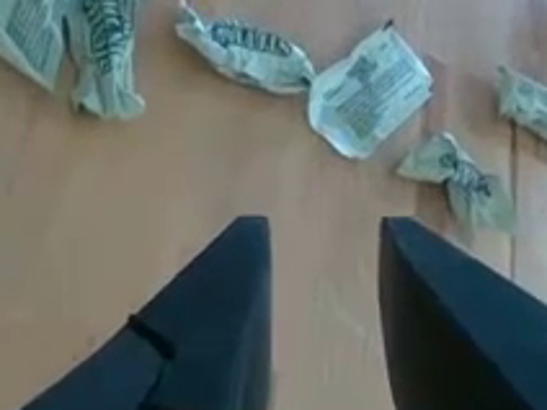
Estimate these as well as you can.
In the real scene, the surface at (x=339, y=163) and the surface at (x=486, y=50) are separated by 101 mm, point to point.
The surface at (x=86, y=143) and the surface at (x=527, y=233) sit about 170 mm from each other.
Measured point to point, the surface at (x=279, y=88) and the surface at (x=104, y=143) are 63 mm apart.
From where the picture was taken, the surface at (x=486, y=50) is about 341 mm away.
